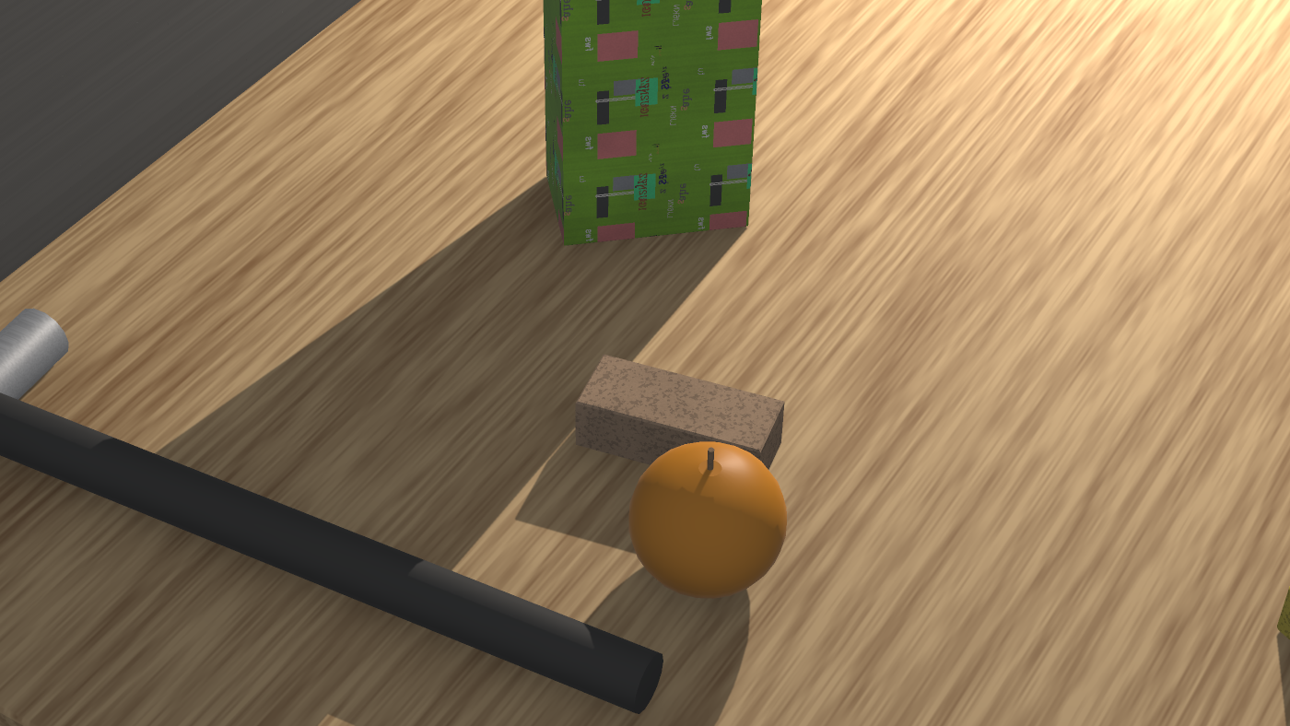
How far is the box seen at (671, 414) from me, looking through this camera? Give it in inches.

36.8

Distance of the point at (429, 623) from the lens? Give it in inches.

34.0

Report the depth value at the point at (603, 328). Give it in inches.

39.9

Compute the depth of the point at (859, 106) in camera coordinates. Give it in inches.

44.9

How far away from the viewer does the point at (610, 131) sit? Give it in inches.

39.9

